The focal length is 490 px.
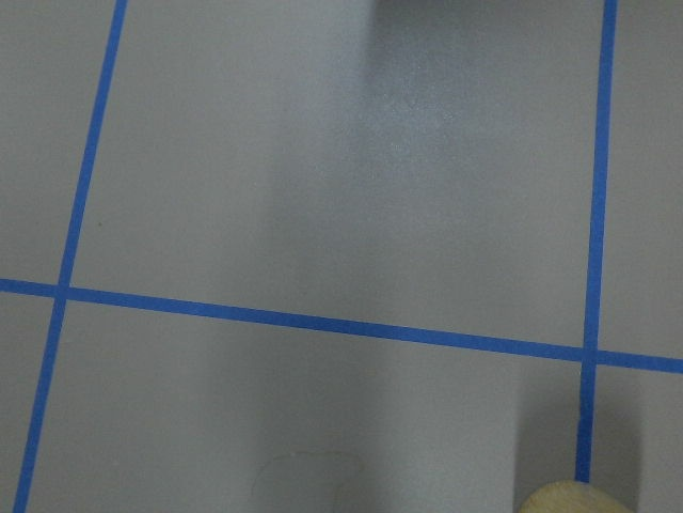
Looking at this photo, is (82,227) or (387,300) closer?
(387,300)

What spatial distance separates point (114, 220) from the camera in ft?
1.281

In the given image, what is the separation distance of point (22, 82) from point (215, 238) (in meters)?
0.217

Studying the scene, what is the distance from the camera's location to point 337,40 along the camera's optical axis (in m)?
0.398

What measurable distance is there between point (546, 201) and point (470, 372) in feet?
0.456

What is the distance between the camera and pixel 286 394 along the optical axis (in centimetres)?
36.3

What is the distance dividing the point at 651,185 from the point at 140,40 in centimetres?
41.9

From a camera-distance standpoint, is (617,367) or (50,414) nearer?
(617,367)

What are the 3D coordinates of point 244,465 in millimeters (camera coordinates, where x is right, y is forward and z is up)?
(-71, 358, -153)

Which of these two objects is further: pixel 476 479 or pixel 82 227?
pixel 82 227

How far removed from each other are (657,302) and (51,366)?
0.453 m

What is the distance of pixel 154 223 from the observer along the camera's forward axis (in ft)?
1.272

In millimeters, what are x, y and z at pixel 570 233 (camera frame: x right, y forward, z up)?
(168, 364, 16)

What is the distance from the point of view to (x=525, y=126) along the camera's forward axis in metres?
0.377

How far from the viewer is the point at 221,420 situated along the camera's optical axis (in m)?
0.363

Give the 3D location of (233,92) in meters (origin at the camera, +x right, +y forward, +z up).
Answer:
(-0.088, 0.398, 0.131)

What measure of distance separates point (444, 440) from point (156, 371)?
0.218m

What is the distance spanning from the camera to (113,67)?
0.409m

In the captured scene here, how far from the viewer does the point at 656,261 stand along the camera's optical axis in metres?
0.356

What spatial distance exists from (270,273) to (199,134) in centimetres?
12.7

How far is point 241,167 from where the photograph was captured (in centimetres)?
38.9
